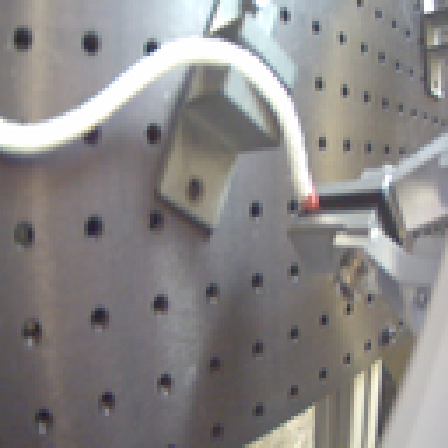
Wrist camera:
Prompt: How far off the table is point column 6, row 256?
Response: ~0 mm

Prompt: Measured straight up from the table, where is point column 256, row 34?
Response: ~28 mm

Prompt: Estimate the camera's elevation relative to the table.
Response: ~127 mm

